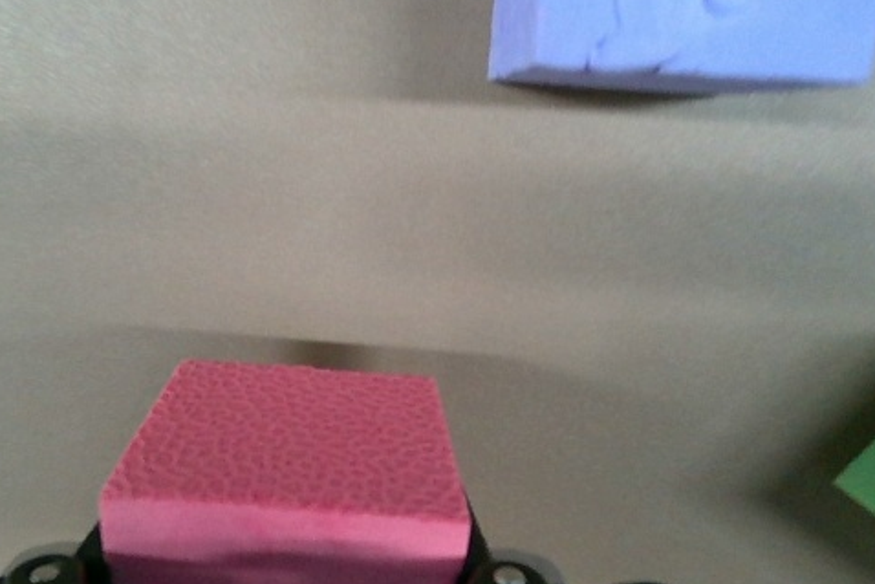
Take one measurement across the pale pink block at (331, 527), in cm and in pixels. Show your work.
Physical span ≈ 5.9 cm
Edges: (103, 527), (469, 527)
Apparent span = 469 − 103 = 366 px
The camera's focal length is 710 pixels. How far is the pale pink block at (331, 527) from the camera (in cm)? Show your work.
Depth = focal length × physical span / apparent span = 710 × 5.9 / 366 = 11.4 cm
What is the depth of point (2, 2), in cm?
19.6
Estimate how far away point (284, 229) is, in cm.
20.2
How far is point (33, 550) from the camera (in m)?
0.231
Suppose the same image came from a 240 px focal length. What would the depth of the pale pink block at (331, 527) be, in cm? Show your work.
Depth = focal length × physical span / apparent span = 240 × 5.9 / 366 = 3.9 cm
